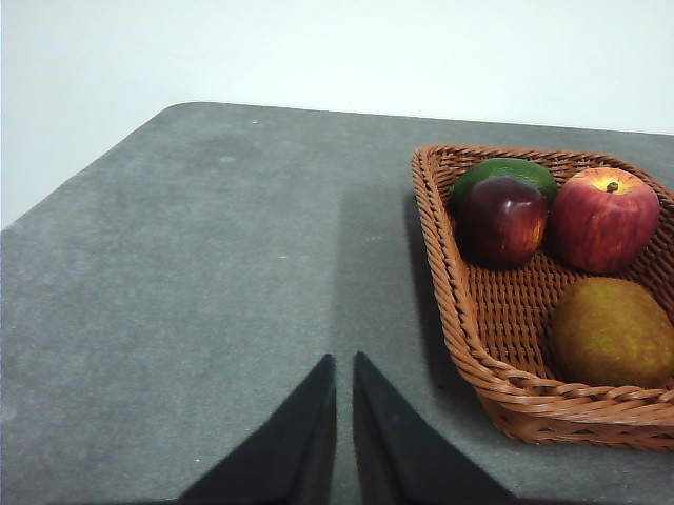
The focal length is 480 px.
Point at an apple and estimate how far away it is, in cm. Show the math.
Location: (606, 220)
Opposite edges: (585, 270), (622, 169)
Span in the image = sqrt((622 - 585)^2 + (270 - 169)^2) = 108 px
True span ≈ 7.9 cm
Depth = focal length * true span / span in the image = 480 * 7.9 / 108 = 35.1 cm
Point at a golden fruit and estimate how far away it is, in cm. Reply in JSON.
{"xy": [613, 331], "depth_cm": 23.9}
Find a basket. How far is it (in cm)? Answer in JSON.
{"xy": [463, 305], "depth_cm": 23.4}
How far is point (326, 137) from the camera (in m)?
0.611
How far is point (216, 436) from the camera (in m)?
0.236
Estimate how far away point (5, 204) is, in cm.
79.1
